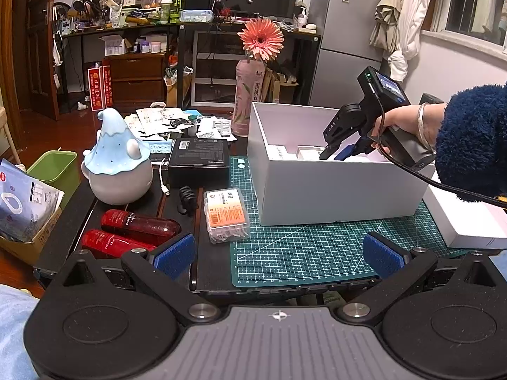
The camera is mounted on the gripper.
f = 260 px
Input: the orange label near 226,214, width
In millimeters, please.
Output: 46
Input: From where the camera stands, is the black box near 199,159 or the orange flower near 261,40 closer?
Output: black box
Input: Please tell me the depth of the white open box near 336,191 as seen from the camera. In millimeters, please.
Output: 355
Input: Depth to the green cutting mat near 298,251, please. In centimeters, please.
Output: 33.7
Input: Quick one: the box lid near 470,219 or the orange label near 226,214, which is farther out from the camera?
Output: box lid
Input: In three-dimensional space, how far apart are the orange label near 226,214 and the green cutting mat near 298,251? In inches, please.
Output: 4.2
